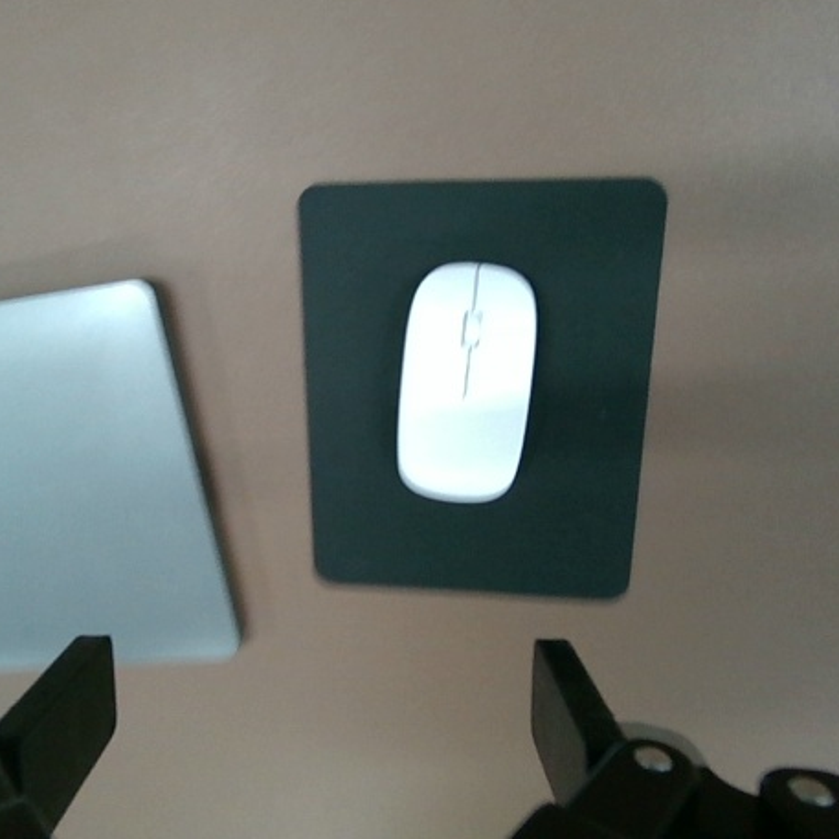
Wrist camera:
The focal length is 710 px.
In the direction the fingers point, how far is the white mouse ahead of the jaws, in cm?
about 15.7 cm
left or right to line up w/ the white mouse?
right
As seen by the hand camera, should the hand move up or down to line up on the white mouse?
up
